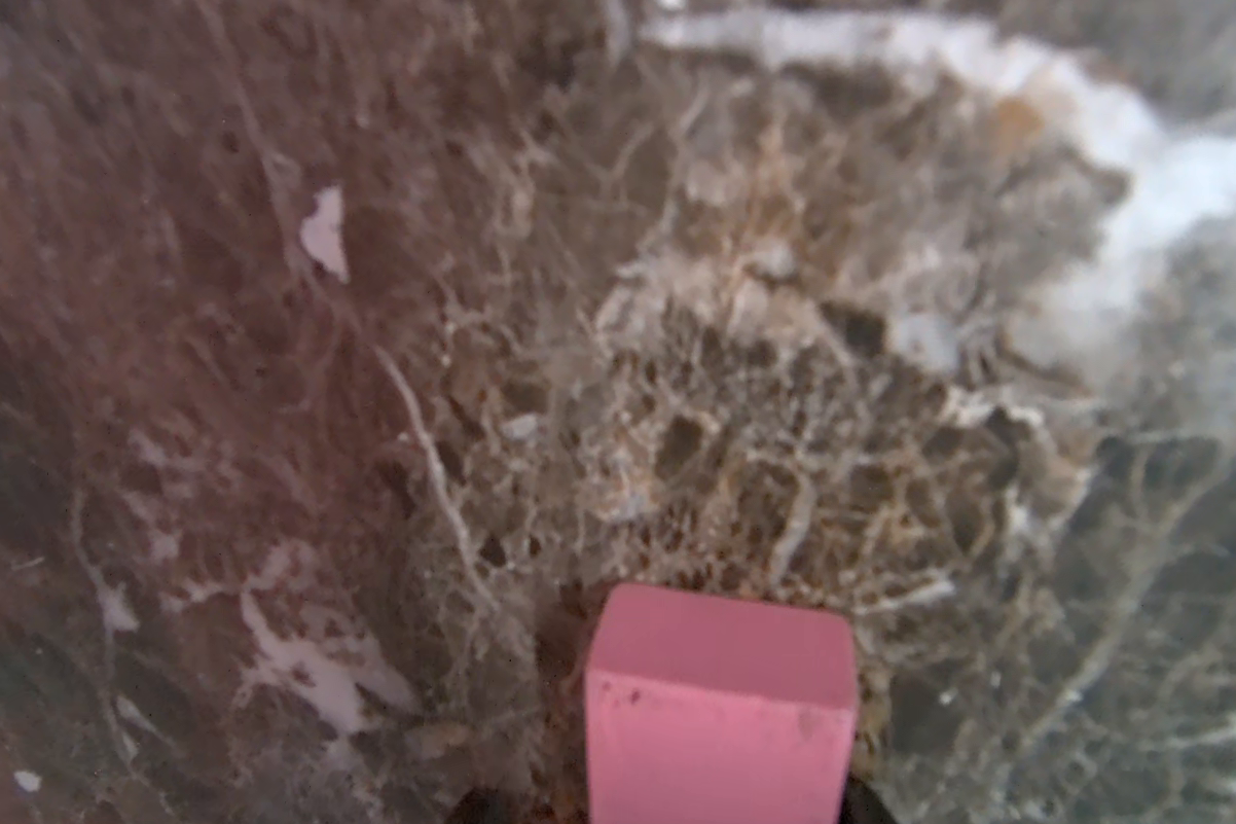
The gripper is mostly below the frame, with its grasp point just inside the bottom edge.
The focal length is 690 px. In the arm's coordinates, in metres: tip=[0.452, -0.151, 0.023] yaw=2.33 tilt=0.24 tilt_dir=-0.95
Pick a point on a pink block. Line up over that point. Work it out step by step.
Pink block: at (720, 684)
Spot straight below the gripper: (666, 823)
Error right in the picture ≈ 0.008 m
Error up in the picture ≈ 0.033 m
Picture right, in the arm's axes = (cos(yaw), sin(yaw)) = (cos(2.33), sin(2.33)) = (-0.688, 0.725)
Picture up, in the arm's axes = (-sin(yaw), cos(yaw)) = (-0.725, -0.688)
Move = error right × picture right + error up × picture up = 0.008 × (-0.688, 0.725) + 0.033 × (-0.725, -0.688) = (-0.029, -0.017) m
New position = tip + move = (0.452, -0.151) + (-0.029, -0.017) = (0.423, -0.168) m
Distance to move = √((-0.029)² + (-0.017)²) = 0.034 m
Lined up to begin with (within 0.02 m)? 0.034 ≥ 0.02, so no
